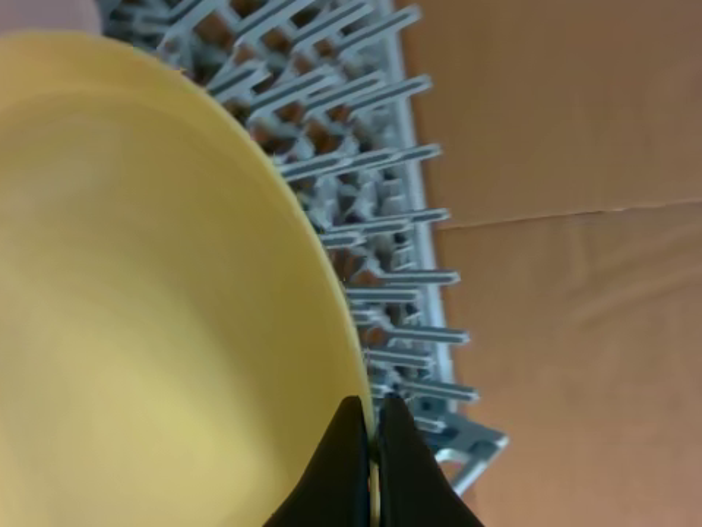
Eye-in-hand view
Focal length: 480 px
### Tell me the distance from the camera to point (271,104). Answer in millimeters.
around 338 mm

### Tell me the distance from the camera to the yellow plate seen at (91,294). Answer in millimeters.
around 146 mm

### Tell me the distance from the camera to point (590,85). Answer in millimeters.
around 398 mm

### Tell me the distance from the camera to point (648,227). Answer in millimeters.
around 388 mm

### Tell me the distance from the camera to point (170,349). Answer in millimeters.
around 146 mm

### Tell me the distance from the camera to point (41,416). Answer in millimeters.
around 152 mm

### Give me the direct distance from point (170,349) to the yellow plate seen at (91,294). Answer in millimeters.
around 29 mm

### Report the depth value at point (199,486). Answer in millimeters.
around 146 mm

